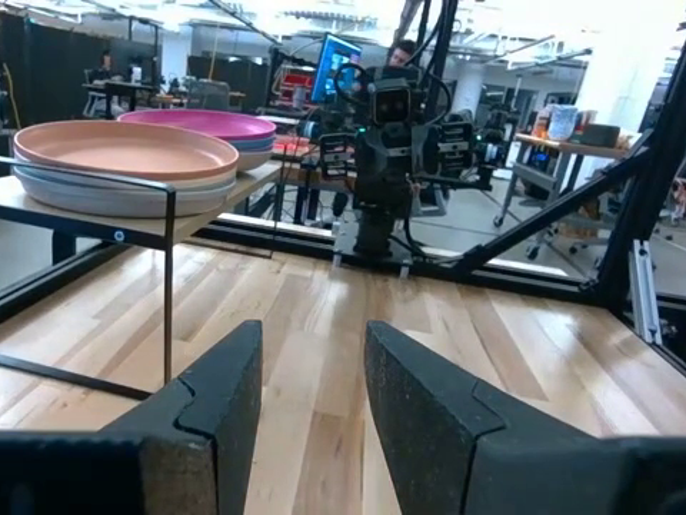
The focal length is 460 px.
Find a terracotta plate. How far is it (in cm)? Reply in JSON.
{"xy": [155, 152], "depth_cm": 45.6}
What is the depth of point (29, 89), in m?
4.81
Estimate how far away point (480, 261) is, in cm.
72.8
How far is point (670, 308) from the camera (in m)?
0.66
